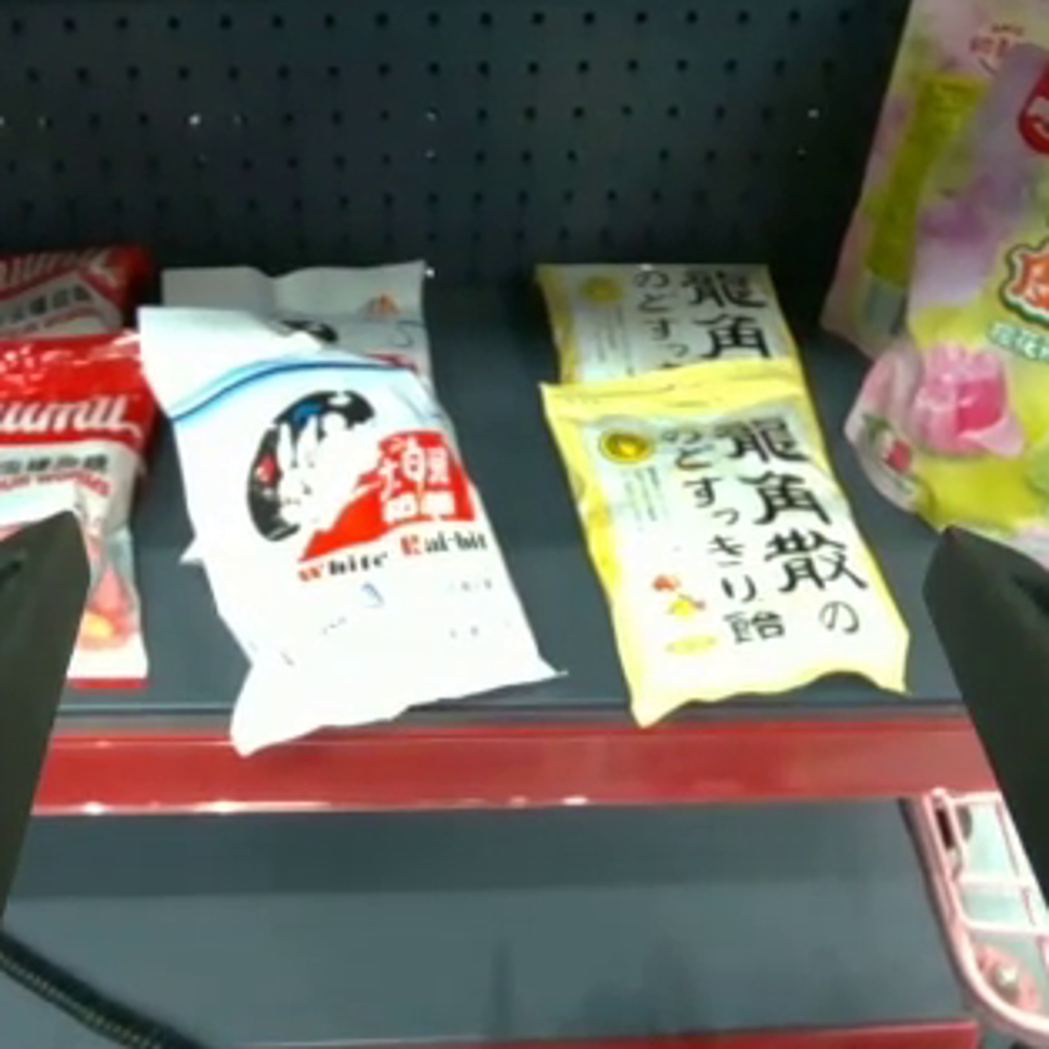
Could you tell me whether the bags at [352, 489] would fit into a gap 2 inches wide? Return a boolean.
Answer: False
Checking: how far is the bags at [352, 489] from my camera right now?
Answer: 45.5 centimeters
